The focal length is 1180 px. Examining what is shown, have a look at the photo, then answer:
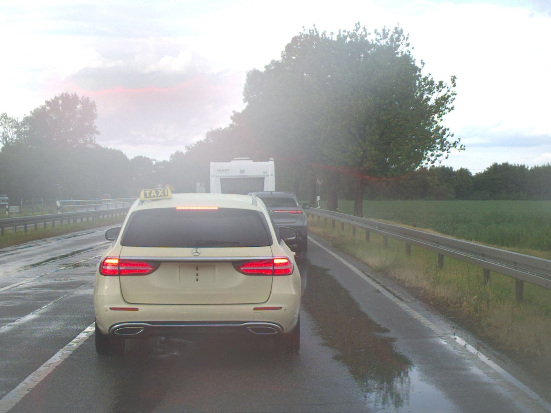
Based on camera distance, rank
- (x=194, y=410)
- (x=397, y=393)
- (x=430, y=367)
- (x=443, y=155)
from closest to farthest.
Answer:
(x=194, y=410)
(x=397, y=393)
(x=430, y=367)
(x=443, y=155)

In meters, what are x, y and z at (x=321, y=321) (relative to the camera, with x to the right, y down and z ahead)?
(0.37, 0.93, 9.66)

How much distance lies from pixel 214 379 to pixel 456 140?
58.5m

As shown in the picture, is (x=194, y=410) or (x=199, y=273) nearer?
(x=194, y=410)

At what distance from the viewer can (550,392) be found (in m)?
8.94

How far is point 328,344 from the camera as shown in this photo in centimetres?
949

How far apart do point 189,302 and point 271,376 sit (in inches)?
35.4

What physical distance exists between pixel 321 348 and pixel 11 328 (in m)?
3.91

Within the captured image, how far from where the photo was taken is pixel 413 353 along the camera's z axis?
11042 millimetres

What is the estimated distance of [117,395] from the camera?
9256 mm

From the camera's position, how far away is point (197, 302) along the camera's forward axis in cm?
963

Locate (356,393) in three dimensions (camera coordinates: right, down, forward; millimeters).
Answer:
(600, 1382, 8768)

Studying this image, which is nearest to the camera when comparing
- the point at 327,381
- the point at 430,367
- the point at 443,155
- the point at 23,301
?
the point at 327,381

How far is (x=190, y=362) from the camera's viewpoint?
31.9 ft

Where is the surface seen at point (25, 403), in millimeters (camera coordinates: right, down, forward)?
(-1784, 1398, 8431)

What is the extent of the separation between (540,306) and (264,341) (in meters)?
5.48

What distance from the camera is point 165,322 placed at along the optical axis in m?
9.55

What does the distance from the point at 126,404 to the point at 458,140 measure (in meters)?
58.8

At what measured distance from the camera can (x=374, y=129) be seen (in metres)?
64.1

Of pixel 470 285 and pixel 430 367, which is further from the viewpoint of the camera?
pixel 470 285

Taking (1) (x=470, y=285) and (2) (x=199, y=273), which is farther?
(1) (x=470, y=285)

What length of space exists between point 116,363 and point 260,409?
6.59ft

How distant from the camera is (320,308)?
972 cm
